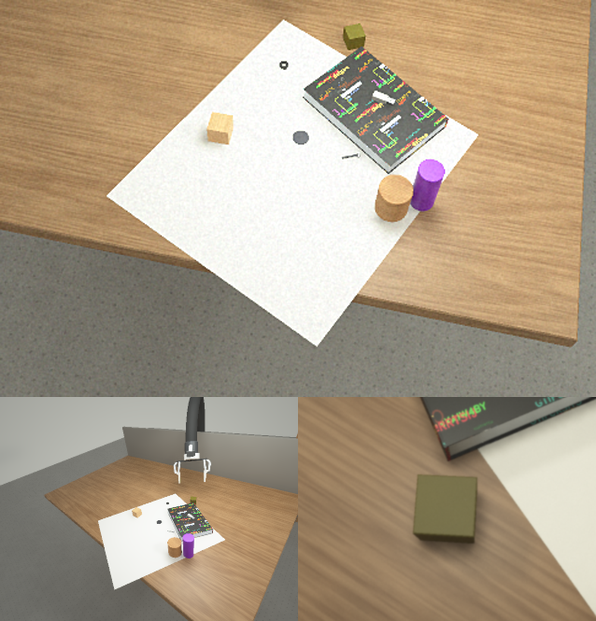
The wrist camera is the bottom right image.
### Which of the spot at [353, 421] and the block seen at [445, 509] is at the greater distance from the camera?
The spot at [353, 421] is further away.

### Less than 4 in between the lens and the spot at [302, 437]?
no

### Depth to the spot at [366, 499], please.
Close to 8.7 in.

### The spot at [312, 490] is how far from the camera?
Approximately 8.8 in.

